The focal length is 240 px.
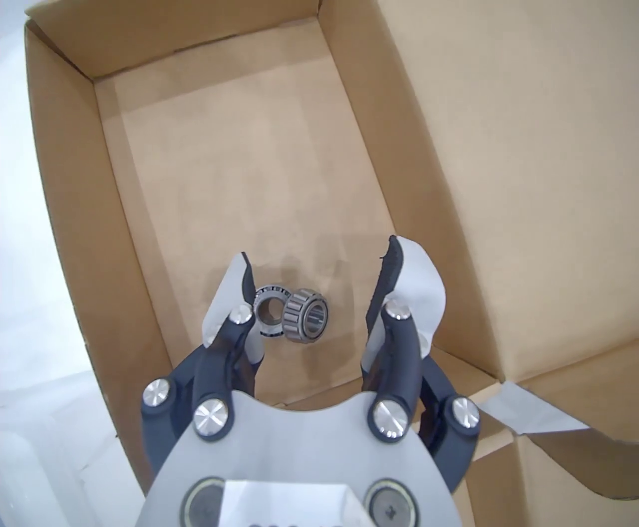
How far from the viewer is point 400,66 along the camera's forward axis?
0.13 m

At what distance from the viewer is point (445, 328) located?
162 millimetres

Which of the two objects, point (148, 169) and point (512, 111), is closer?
point (512, 111)

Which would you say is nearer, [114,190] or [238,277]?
[238,277]

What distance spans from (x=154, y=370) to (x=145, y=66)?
0.23 m

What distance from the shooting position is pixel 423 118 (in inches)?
5.10

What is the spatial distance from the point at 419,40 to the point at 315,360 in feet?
0.71

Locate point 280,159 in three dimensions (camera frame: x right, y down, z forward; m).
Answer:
(-0.026, -0.073, 0.187)

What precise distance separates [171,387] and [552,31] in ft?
0.82

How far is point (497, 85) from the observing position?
122 mm

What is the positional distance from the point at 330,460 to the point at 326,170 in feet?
0.58

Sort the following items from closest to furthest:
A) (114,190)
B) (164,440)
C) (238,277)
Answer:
(164,440), (238,277), (114,190)

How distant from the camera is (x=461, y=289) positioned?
13.9cm

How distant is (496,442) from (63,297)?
31.3 centimetres

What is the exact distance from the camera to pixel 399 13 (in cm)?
12.9

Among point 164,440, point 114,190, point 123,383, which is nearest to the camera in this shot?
point 164,440

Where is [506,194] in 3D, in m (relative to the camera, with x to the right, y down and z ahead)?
(0.104, -0.031, 0.124)

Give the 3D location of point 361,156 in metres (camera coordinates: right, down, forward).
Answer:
(0.038, -0.077, 0.191)

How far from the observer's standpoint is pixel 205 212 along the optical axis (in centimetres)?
18.1

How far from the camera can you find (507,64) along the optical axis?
0.397ft

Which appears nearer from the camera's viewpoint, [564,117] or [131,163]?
[564,117]

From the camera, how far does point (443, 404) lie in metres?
0.07

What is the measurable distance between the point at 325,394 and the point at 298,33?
0.960ft
